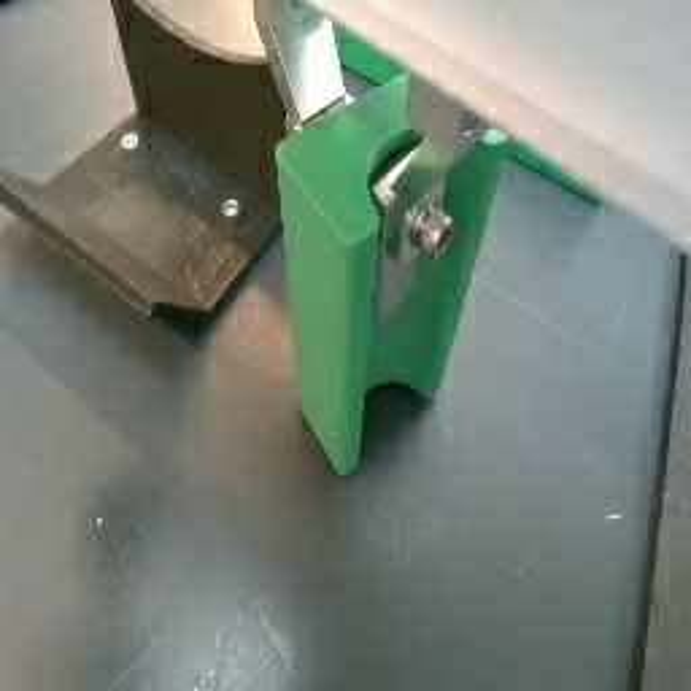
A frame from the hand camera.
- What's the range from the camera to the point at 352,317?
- 0.124 m
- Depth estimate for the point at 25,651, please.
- 0.142 m
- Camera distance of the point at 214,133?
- 0.238 m
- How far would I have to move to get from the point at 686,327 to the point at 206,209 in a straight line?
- 0.261 m
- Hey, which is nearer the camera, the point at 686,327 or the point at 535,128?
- the point at 535,128
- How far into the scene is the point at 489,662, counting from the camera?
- 0.152 m
